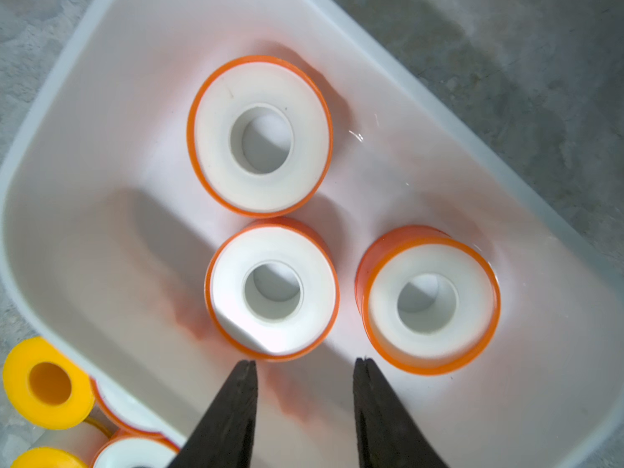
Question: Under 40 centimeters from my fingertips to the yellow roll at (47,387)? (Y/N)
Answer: Y

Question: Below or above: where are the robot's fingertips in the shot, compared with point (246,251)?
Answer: below

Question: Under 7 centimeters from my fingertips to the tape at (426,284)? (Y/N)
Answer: N

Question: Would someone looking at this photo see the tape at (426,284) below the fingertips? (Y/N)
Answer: N

